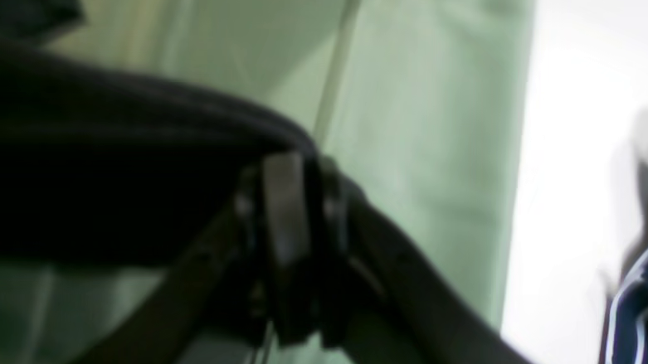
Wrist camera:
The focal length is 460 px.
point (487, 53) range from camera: 15.1 inches.
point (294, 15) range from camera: 12.7 inches.
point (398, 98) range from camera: 13.4 inches.
